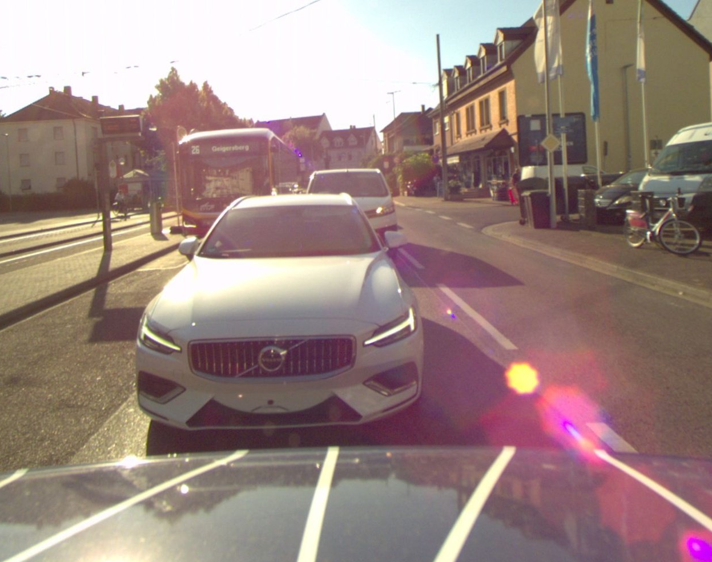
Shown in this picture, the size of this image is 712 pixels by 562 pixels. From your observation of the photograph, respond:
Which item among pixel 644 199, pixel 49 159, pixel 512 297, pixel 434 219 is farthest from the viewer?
pixel 49 159

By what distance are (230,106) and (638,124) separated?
59683mm

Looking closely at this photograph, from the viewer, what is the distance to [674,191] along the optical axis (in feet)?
36.4

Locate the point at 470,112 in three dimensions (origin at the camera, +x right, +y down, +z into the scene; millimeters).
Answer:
(8397, -12582, 37374)

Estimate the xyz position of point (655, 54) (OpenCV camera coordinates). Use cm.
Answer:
(1664, -1265, 2795)

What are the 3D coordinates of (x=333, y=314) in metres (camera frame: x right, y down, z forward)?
(-0.15, 0.18, 3.29)

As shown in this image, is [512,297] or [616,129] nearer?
[512,297]

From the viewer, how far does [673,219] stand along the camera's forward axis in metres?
9.22

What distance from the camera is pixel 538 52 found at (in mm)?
14994

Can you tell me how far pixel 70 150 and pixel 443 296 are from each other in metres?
60.5

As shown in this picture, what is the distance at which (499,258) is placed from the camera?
11031 mm

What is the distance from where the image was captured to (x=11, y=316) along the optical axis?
6.76 m

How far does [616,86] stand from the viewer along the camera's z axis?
28.1 metres

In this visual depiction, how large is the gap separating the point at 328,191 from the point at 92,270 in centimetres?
519

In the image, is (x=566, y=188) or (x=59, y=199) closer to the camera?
(x=566, y=188)

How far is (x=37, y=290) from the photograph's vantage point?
846 cm

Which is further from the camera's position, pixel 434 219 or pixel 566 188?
pixel 434 219

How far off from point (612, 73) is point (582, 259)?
23.4m

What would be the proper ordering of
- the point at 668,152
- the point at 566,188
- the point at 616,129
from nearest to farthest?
1. the point at 668,152
2. the point at 566,188
3. the point at 616,129

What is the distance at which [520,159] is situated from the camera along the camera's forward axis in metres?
28.4

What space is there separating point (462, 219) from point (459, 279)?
11.9 m

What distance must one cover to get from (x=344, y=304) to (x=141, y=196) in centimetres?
4103

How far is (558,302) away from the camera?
7.18 metres
